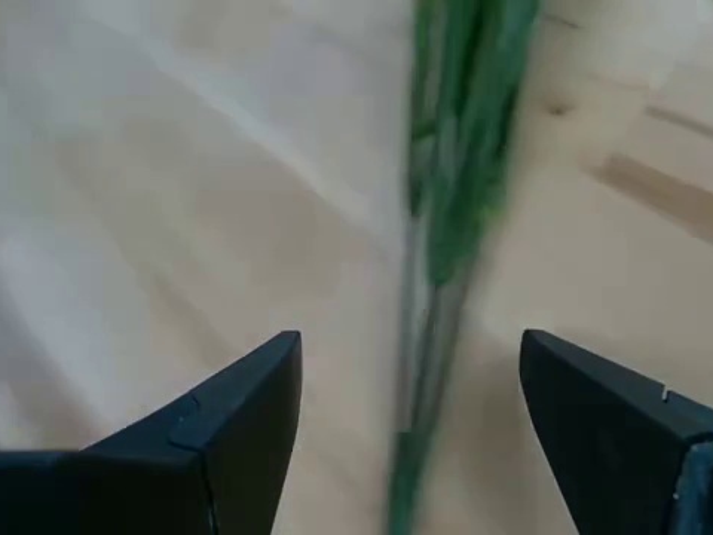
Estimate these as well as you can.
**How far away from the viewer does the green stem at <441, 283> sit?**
13.4 centimeters

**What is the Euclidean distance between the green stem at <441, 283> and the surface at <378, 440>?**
5.0 centimeters

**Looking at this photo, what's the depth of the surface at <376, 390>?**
14.3 centimeters

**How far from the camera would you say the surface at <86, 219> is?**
23.8 centimeters

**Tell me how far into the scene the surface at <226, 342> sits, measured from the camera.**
17.8 centimeters

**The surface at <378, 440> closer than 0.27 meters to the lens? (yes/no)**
Yes

